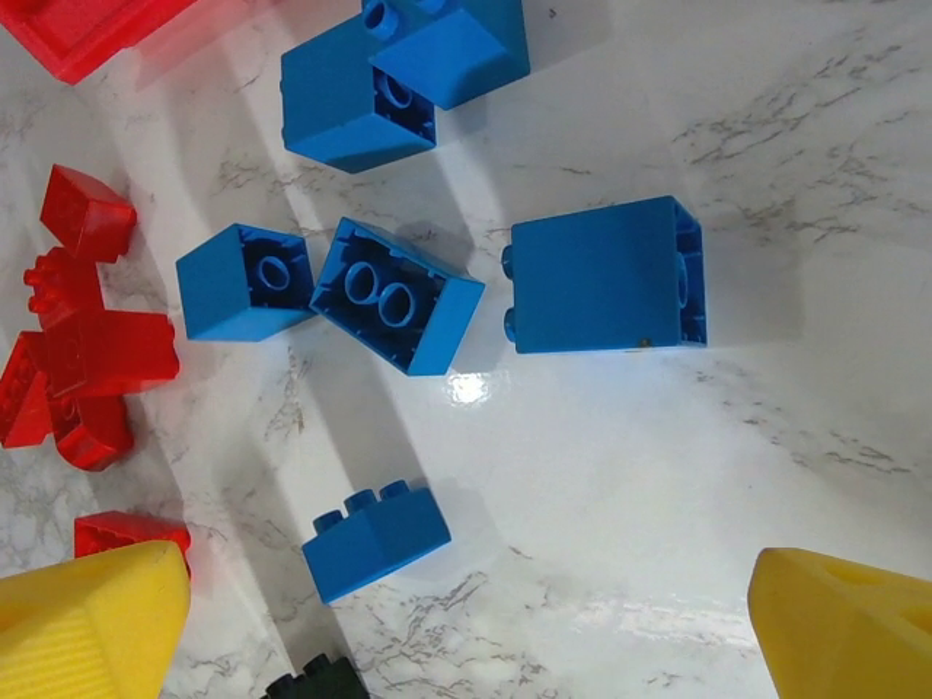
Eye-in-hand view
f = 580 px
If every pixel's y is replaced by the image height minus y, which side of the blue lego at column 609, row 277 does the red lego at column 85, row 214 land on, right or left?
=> left
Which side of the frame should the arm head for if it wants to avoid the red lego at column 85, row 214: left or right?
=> right
